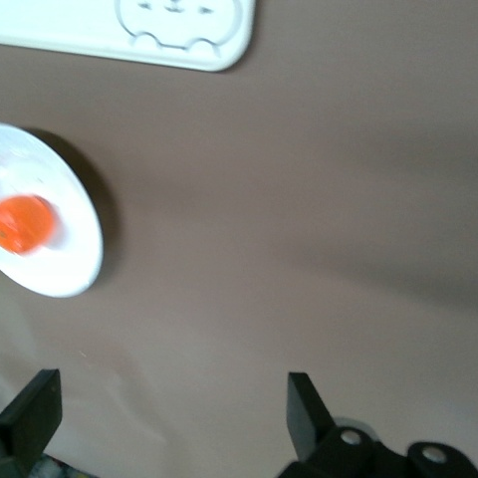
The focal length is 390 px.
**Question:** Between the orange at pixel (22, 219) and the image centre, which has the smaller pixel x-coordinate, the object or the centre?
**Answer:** the object

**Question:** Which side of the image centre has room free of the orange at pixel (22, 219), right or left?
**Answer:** right

